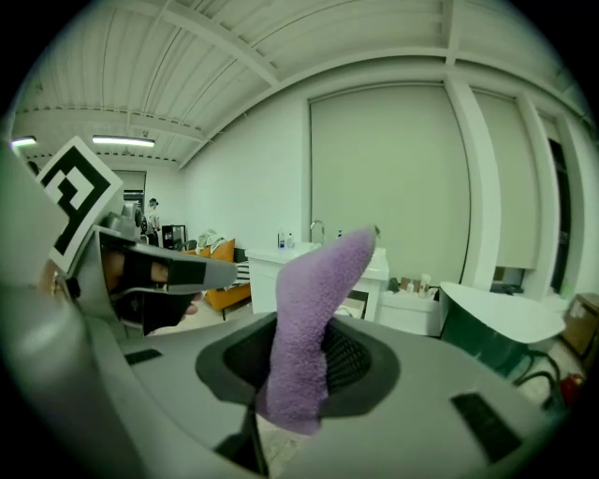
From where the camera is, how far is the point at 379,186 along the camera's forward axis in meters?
1.129

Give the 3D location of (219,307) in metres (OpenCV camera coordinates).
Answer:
(-0.814, 0.659, 1.219)

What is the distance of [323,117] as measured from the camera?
4.175ft

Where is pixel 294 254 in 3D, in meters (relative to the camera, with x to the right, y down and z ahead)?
(-0.051, 0.096, 1.058)

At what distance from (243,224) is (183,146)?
280.4cm

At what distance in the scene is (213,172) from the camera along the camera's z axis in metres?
2.121

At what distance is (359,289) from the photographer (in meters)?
0.705

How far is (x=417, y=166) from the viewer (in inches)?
36.68

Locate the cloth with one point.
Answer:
(313, 317)

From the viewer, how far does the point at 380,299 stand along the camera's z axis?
1.051m

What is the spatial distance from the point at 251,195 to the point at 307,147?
879 mm

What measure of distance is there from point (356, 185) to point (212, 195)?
2280 mm

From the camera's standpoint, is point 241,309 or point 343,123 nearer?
point 343,123

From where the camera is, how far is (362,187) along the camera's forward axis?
120.3 centimetres

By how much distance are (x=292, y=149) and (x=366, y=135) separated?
75.6cm

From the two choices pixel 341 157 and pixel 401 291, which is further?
pixel 341 157

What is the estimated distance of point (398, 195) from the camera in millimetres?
1060

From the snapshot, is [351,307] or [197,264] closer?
[197,264]
